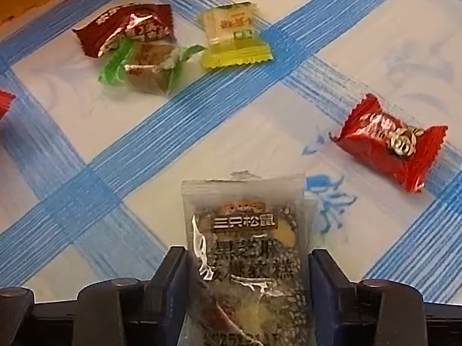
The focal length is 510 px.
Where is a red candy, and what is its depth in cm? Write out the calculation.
Position in the image: (394, 149)
Edge pixels: (345, 123), (433, 162)
Size in the image = sqrt((433 - 345)^2 + (162 - 123)^2) = 96 px
True size: about 3.7 cm
Depth = focal length * true size / size in the image = 510 * 3.7 / 96 = 19.7 cm
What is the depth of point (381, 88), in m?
0.222
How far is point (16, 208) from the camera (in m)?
0.203
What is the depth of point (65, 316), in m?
0.085
